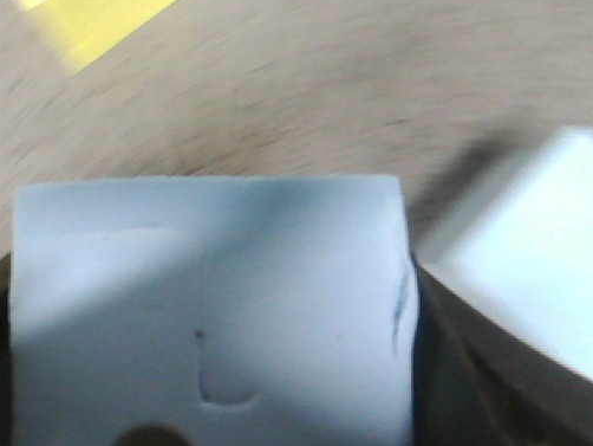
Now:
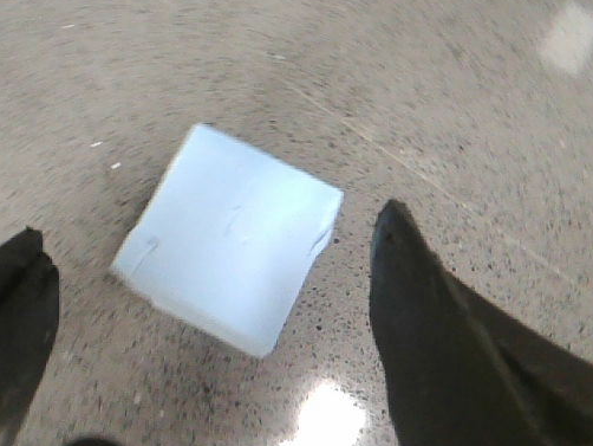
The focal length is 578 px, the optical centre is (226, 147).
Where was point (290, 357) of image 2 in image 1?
hidden
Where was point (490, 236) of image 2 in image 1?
out of view
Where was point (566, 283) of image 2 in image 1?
out of view
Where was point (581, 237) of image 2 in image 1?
out of view
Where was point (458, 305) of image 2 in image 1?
on the gripper
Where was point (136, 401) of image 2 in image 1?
hidden
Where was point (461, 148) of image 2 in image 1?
out of view
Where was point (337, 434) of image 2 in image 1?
out of view
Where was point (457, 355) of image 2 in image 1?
on the gripper
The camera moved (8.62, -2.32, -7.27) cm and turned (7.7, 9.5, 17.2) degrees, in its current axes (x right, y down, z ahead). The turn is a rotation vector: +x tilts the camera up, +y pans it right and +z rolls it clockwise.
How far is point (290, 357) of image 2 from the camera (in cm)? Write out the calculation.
Match in image 1: hidden, so can't triangulate
Depth ~ 29.5 cm
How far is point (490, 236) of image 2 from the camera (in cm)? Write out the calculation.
Match in image 1: out of view, so can't triangulate
Depth ~ 32.1 cm
